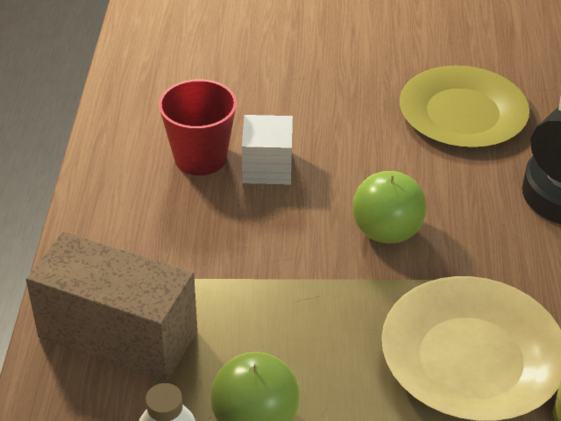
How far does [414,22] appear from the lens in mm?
1573

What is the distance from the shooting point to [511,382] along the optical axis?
112.5cm

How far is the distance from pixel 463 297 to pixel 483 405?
134mm

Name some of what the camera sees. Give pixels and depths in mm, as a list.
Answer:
- block (266, 149): 1298 mm

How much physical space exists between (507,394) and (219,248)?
351 millimetres

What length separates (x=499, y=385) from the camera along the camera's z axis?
1.12m

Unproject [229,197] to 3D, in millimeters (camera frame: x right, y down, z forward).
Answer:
(-59, -15, 1317)

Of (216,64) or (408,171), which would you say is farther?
(216,64)

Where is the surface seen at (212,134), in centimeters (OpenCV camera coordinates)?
(-7.7, -8.6, 129.1)

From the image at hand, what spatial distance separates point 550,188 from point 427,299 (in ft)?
0.71

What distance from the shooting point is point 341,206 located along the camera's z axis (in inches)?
51.52

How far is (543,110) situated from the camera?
1.44m

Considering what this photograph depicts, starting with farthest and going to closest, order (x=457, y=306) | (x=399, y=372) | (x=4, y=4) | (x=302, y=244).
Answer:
(x=4, y=4), (x=302, y=244), (x=457, y=306), (x=399, y=372)

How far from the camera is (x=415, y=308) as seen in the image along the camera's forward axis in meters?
1.18

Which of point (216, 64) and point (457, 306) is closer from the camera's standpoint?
point (457, 306)

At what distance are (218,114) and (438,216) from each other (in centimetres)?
28.6

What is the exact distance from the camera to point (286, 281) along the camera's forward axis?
1224 millimetres

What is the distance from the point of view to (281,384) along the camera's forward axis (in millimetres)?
1038
